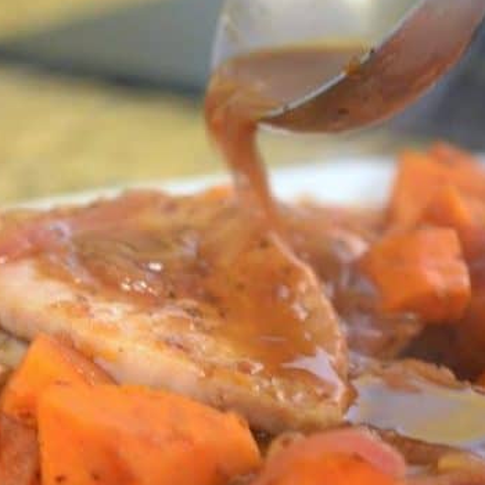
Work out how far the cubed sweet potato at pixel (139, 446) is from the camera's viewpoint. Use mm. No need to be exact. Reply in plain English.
Roughly 396 mm.
